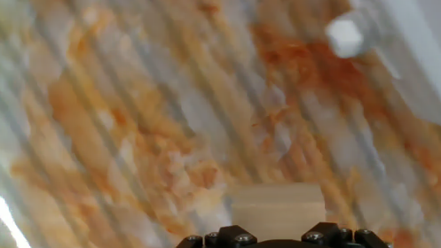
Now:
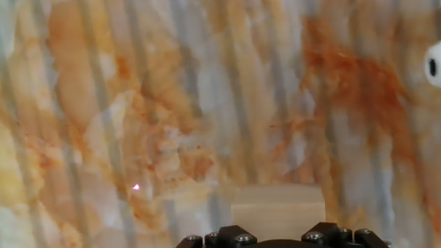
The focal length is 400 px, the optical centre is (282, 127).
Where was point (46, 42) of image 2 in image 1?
[53, 117]
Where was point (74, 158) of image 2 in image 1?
[105, 201]
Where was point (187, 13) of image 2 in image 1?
[154, 55]
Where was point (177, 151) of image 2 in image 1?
[184, 169]
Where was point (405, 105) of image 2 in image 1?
[361, 69]
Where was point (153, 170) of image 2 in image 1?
[170, 191]
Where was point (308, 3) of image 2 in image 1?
[249, 11]
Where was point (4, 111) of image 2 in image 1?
[41, 181]
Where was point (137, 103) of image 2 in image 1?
[140, 141]
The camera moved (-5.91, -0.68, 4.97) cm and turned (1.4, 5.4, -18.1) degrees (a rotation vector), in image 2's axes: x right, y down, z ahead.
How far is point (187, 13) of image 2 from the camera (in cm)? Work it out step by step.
In image 1: (154, 55)
Lens distortion: small
With the camera's turn undone = (154, 55) rotated by (-1.4, -5.4, 18.1) degrees = (141, 20)
Parallax in x = 141 - 187 = -46 px
Pixels from centre = 141 - 282 = -141 px
Depth = (focal length × move right - pixels from centre × move ahead) / parallax = (400 × (-5.91) - (-141) × 4.97) / (-46) = (-2364 - (-700.77)) / (-46) = -1663.23 / (-46) = 36.2 cm
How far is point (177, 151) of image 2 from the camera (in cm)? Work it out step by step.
In image 1: (184, 169)
Lens distortion: small
With the camera's turn undone = (184, 169) rotated by (-1.4, -5.4, 18.1) degrees = (133, 141)
Parallax in x = 133 - 177 = -44 px
Pixels from centre = 133 - 282 = -149 px
Depth = (focal length × move right - pixels from centre × move ahead) / parallax = (400 × (-5.91) - (-149) × 4.97) / (-44) = (-2364 - (-740.53)) / (-44) = -1623.47 / (-44) = 36.9 cm
